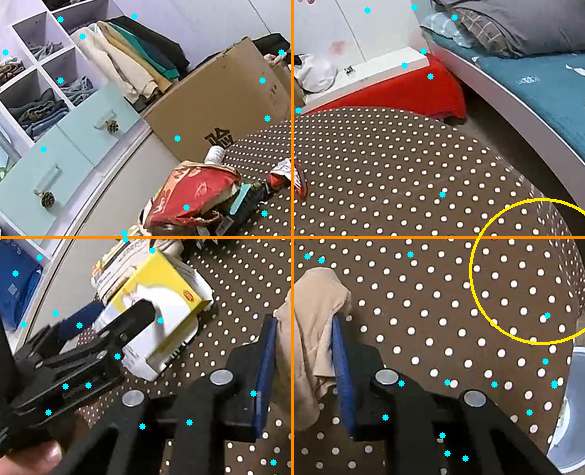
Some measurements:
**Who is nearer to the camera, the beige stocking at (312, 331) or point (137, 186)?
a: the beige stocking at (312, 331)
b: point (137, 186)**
a

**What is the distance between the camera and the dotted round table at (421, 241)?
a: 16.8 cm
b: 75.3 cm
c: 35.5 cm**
a

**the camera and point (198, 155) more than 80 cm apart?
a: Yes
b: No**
a

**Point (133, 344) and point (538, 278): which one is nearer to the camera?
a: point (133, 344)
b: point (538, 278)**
b

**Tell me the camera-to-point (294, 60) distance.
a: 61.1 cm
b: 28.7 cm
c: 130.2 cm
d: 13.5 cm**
c

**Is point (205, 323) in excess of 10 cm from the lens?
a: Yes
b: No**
a

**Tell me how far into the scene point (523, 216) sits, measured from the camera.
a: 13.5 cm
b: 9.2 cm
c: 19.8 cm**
a

